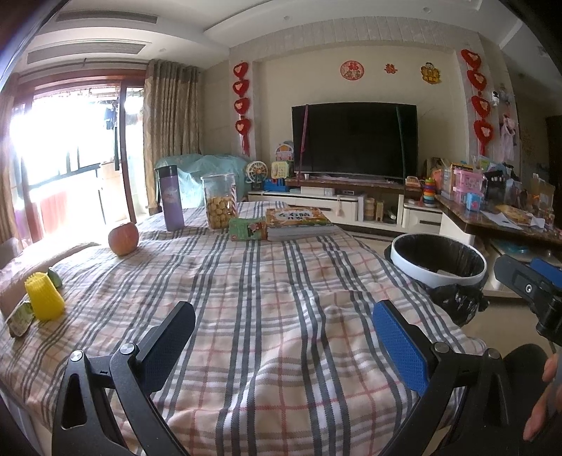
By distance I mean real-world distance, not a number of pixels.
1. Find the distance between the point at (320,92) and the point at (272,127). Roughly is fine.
0.7 metres
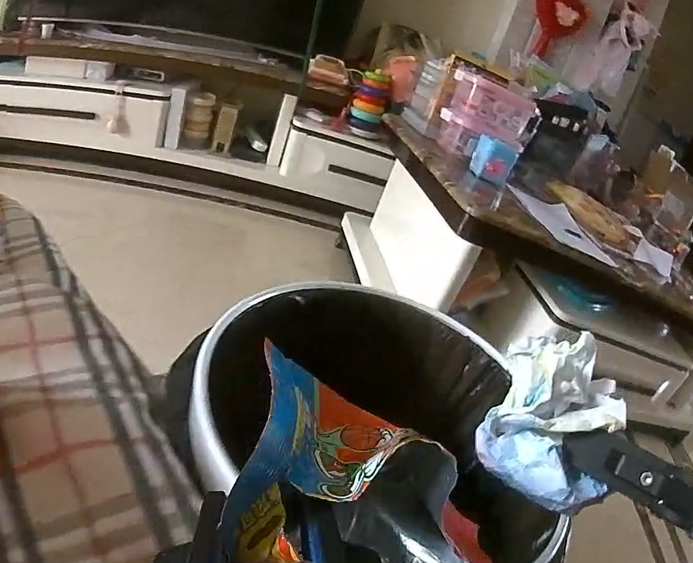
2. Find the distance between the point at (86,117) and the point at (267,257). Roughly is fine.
0.8 metres
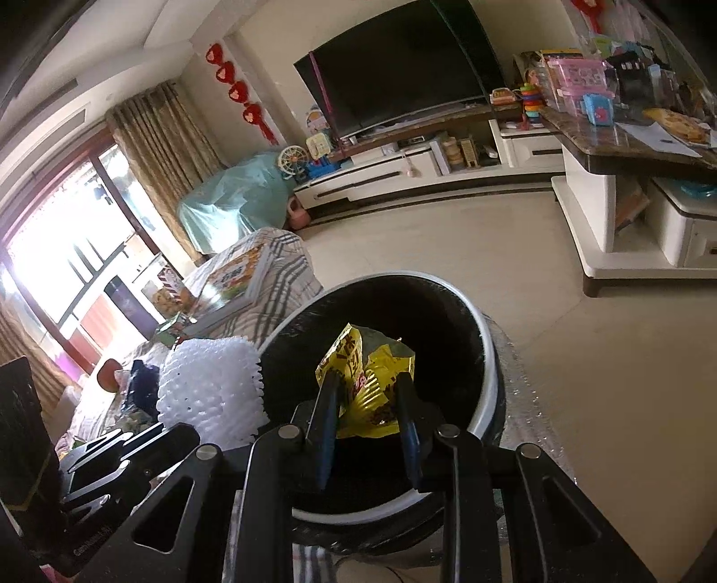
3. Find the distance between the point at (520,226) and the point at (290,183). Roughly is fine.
1.7 metres
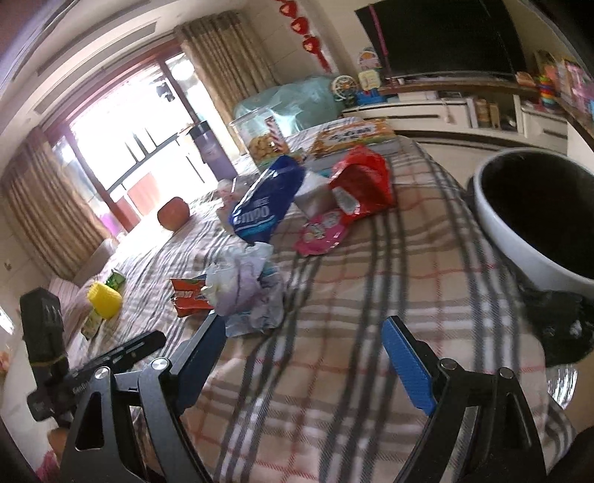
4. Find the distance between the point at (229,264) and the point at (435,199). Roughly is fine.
0.2 metres
